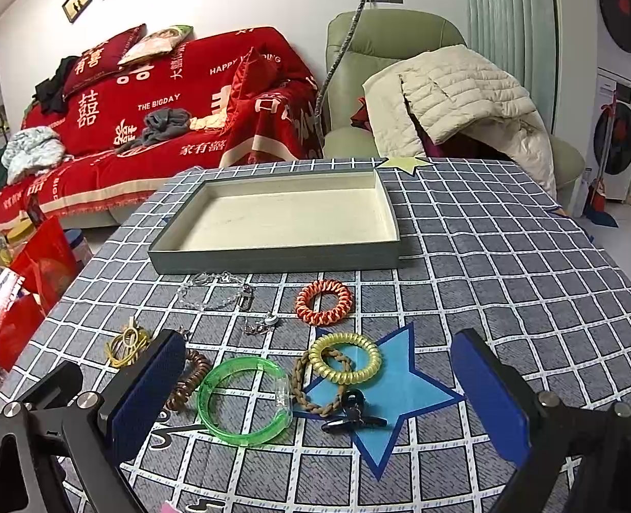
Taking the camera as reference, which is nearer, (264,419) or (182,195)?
(264,419)

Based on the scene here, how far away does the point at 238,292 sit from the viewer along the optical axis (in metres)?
0.323

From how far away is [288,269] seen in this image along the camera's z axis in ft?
1.109

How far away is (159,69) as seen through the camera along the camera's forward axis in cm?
147.8

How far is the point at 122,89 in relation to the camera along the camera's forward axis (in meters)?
1.520

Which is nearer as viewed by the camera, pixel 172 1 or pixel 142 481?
pixel 142 481

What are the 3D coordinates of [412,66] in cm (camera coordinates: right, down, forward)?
(29.6, -57.5, 80.2)

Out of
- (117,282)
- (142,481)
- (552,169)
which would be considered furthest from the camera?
(552,169)

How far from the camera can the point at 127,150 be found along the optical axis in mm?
1344

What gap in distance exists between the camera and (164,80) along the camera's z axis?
4.927ft

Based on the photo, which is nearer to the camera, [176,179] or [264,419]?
[264,419]

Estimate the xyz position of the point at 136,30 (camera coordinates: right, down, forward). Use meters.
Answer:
(-1.219, -1.508, 1.455)

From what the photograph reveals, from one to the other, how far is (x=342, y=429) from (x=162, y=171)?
4.177ft

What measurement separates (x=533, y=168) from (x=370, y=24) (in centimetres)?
101.0

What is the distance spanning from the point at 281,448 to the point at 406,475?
8.6cm

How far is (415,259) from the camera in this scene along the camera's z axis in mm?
341

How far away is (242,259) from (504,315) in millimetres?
274

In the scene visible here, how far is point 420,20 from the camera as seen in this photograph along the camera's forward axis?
1.151 metres

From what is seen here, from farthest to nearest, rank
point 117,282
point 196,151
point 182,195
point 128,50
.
point 128,50, point 196,151, point 182,195, point 117,282

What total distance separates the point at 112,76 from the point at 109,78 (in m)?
0.038

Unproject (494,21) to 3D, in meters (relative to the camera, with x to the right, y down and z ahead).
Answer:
(0.921, -1.189, 1.078)

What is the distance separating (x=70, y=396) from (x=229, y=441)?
0.116 meters

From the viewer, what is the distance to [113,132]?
1.597 meters
